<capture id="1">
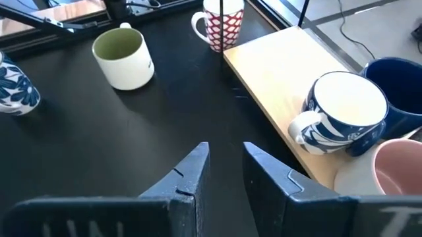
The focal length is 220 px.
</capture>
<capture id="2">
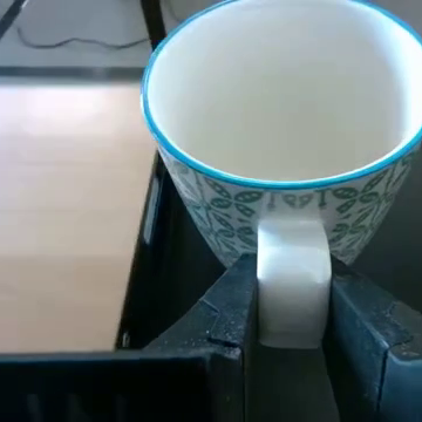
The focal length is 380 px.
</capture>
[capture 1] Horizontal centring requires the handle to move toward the left.
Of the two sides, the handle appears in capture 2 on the right.
